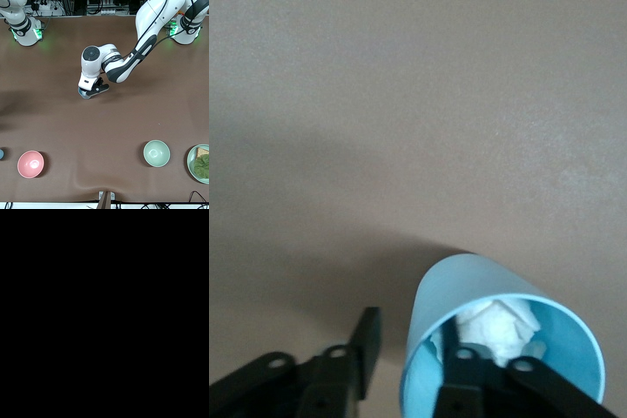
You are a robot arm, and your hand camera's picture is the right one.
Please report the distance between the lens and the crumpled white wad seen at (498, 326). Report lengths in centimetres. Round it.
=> 16 centimetres.
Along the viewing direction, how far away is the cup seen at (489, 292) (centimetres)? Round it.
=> 13 centimetres.
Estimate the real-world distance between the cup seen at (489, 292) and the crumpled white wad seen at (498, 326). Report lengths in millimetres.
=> 43 millimetres.
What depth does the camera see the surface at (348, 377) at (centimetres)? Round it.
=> 10 centimetres.
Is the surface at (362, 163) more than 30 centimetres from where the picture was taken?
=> No.
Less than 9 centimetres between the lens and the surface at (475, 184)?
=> No.
